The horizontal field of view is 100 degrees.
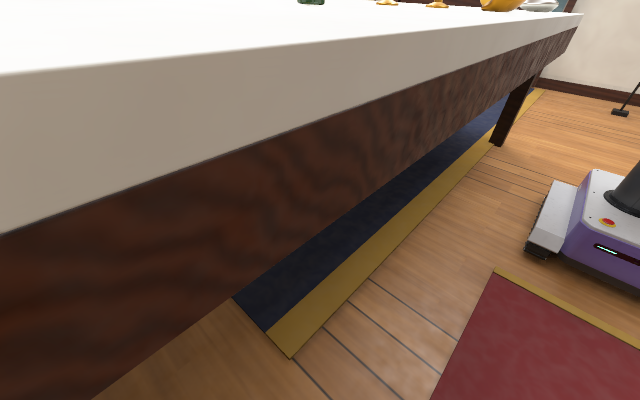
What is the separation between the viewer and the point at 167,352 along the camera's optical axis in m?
0.789

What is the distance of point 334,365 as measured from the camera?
2.558 ft

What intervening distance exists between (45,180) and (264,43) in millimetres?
135

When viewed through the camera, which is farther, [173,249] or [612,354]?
[612,354]

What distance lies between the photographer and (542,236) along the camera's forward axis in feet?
3.574

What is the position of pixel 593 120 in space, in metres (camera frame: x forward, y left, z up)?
(2.584, -2.598, 0.755)

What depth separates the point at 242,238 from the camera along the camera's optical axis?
0.227 metres

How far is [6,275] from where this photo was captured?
121 mm

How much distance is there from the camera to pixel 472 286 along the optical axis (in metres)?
1.017

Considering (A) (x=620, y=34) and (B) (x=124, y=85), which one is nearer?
(B) (x=124, y=85)

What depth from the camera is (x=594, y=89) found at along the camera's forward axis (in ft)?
10.465

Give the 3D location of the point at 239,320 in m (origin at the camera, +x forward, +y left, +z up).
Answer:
(0.874, 0.259, -0.387)

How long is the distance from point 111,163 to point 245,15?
317 mm

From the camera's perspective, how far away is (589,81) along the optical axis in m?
3.203

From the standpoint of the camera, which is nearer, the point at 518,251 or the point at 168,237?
the point at 168,237

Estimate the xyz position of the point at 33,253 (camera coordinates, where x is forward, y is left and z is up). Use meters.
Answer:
(0.125, 0.132, -0.025)

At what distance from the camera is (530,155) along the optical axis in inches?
75.75

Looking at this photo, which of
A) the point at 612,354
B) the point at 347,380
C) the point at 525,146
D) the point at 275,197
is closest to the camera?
the point at 275,197

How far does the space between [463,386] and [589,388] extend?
13.94 inches

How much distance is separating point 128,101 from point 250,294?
2.982ft

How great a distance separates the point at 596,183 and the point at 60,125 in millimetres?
1699

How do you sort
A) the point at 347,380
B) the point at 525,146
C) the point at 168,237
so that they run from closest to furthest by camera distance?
the point at 168,237 < the point at 347,380 < the point at 525,146

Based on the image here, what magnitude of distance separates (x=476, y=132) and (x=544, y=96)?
1821 millimetres
